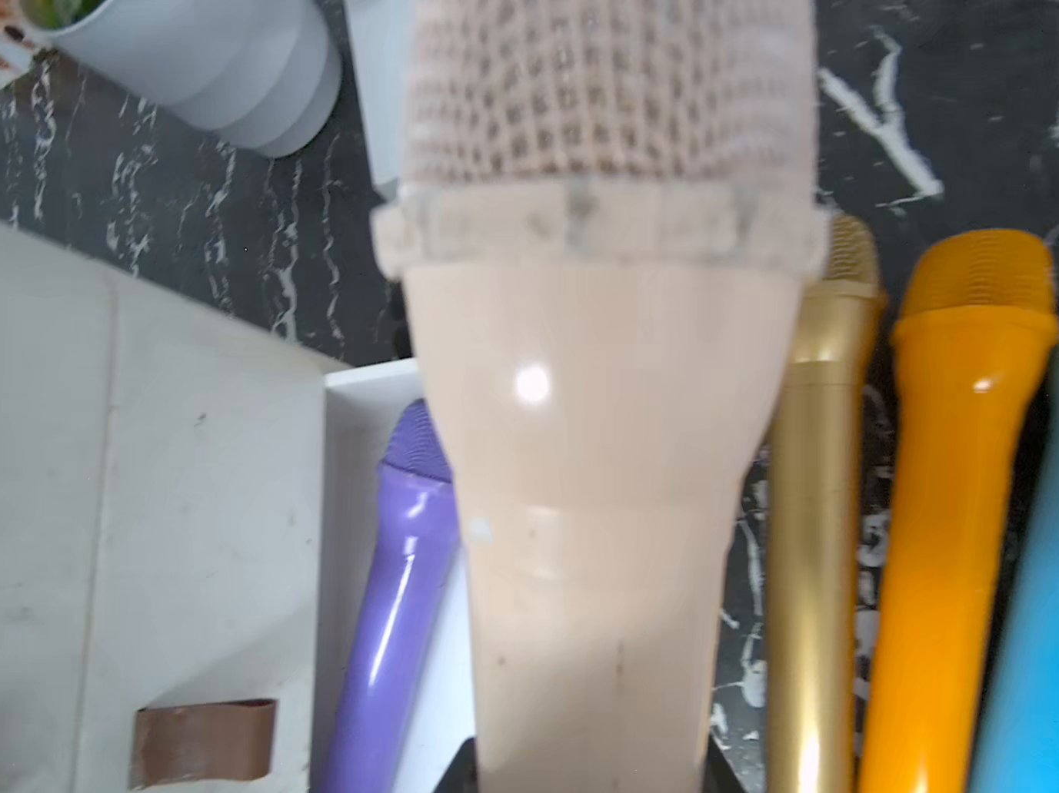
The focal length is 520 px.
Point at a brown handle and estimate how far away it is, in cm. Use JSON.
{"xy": [194, 741], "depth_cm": 15.2}
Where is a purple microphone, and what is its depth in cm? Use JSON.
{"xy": [414, 504], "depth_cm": 23.0}
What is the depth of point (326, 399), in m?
0.22
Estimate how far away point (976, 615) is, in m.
0.18
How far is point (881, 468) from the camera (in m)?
0.22
